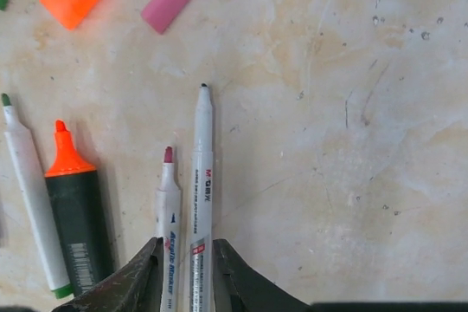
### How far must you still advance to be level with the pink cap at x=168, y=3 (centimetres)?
Approximately 8.5 centimeters.

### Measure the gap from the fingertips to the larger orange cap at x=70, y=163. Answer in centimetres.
Approximately 7.2 centimeters.

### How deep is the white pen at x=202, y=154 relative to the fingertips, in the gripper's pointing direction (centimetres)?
Approximately 4.3 centimeters.

